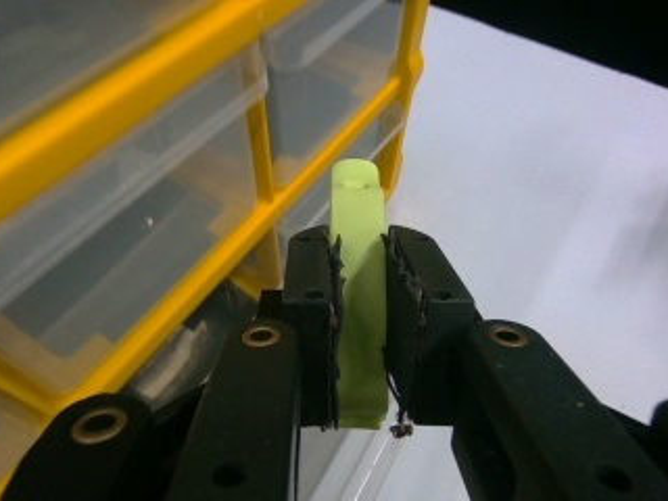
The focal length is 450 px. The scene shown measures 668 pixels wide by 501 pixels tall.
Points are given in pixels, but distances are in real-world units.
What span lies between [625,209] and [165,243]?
370 millimetres

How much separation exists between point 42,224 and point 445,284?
9.5 centimetres

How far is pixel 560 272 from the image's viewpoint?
1.122 ft

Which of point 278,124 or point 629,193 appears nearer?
point 278,124

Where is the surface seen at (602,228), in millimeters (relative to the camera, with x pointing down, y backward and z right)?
(-17, -367, 212)

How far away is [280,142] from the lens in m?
0.19

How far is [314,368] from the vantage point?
0.08 meters

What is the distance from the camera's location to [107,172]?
0.379 ft

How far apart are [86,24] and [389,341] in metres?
0.10

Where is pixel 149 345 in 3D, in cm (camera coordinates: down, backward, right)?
(3.7, -17.4, -7.3)

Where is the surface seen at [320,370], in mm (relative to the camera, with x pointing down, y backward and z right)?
(20, -76, -2)

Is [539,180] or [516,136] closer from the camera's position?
[539,180]

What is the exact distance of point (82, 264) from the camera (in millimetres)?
134

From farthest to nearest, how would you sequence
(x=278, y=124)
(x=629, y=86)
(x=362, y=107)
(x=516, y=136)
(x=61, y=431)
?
1. (x=629, y=86)
2. (x=516, y=136)
3. (x=362, y=107)
4. (x=278, y=124)
5. (x=61, y=431)

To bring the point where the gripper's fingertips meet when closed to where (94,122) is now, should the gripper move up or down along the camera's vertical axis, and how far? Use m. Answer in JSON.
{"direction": "up", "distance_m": 0.039}

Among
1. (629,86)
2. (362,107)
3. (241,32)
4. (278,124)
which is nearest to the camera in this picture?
(241,32)

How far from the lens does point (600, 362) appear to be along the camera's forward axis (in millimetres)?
304

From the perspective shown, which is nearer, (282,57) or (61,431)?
(61,431)

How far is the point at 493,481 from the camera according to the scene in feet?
0.21

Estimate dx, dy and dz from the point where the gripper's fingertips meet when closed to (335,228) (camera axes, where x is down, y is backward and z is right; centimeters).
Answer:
(-1.2, 2.1, -0.5)

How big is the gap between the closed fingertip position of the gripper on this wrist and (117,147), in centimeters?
7.1

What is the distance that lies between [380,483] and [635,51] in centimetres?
55.1

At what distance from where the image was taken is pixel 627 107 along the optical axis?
452mm

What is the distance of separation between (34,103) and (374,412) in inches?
3.94

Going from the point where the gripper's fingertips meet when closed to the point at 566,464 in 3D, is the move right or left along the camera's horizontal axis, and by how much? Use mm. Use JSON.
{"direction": "right", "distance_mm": 20}

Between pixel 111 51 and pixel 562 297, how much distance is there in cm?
32.1

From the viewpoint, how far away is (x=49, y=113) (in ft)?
0.34
